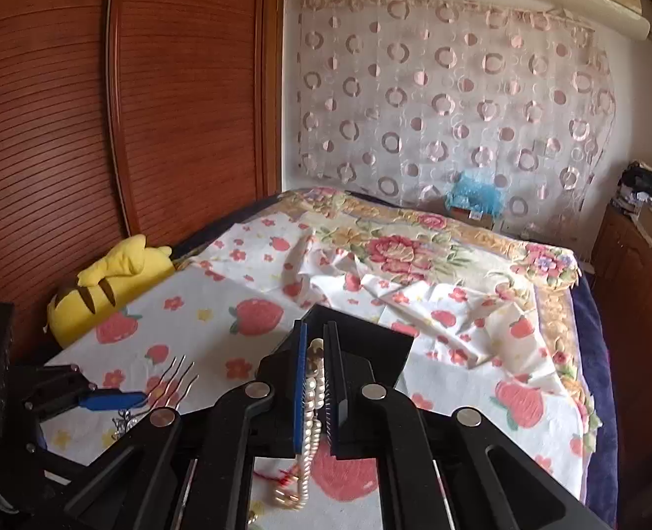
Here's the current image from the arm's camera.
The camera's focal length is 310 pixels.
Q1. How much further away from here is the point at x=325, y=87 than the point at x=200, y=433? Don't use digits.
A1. One hundred eighty-eight centimetres.

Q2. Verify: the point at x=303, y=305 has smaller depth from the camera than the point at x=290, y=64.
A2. Yes.

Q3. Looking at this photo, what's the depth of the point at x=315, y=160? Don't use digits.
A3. Two hundred twenty-eight centimetres.

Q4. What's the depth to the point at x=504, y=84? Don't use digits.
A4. One hundred forty centimetres.

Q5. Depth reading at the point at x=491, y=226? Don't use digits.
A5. One hundred sixty-eight centimetres.

